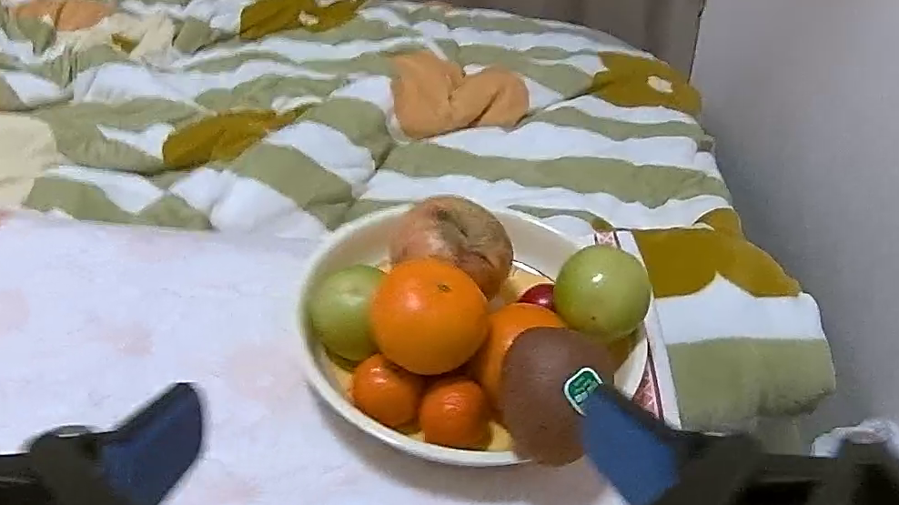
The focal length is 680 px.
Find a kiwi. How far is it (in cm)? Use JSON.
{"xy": [543, 372], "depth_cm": 28.6}
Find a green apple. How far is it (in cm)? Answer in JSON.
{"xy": [604, 290], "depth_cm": 34.5}
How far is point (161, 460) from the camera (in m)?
0.109
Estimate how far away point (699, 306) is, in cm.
55.9
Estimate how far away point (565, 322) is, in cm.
35.2
